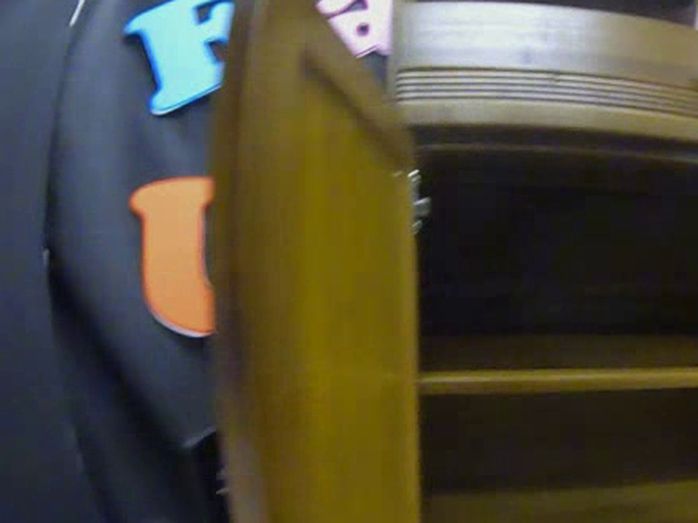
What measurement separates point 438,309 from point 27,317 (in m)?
0.590

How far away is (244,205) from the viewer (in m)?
0.150

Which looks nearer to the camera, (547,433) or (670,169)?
(670,169)

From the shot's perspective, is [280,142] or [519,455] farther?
[519,455]

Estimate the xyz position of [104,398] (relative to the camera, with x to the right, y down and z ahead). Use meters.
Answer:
(-0.415, 0.231, 0.749)

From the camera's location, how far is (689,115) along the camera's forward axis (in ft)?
1.114

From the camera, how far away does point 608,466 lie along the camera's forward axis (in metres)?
0.626

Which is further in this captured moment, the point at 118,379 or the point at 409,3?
the point at 118,379

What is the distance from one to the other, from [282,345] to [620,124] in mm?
331

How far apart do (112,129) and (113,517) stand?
737mm

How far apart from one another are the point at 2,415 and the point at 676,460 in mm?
1013

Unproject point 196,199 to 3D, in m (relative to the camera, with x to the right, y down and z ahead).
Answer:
(-0.237, -0.116, 0.768)

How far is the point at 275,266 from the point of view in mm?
167

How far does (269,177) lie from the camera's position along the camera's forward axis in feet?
0.542

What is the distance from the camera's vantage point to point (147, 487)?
29.74 inches

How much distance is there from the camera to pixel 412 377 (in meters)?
0.362

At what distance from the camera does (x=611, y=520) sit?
522mm

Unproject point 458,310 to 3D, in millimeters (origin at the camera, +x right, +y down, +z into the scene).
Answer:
(142, 71, 647)

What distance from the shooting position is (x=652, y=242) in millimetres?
608

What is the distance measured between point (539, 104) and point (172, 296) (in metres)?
0.607

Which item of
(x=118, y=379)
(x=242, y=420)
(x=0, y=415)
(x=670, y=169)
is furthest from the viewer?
(x=118, y=379)

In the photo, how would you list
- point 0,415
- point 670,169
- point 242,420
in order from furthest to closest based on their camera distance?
point 0,415 → point 670,169 → point 242,420

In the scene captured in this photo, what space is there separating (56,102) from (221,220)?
82.2cm
